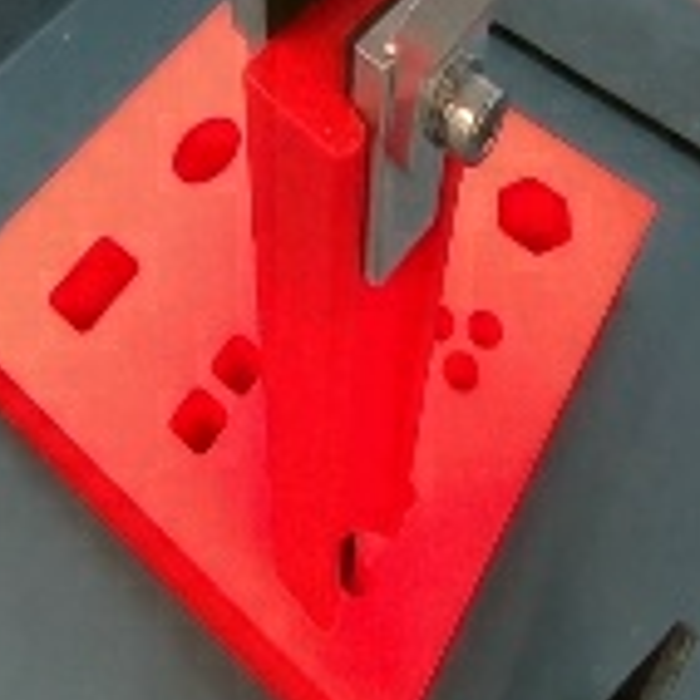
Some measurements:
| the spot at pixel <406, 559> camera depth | 10.9 in |
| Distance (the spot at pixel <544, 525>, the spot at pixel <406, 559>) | 3.6 in |
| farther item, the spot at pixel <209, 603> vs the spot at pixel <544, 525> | the spot at pixel <544, 525> |
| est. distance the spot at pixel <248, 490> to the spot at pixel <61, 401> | 3.1 in |
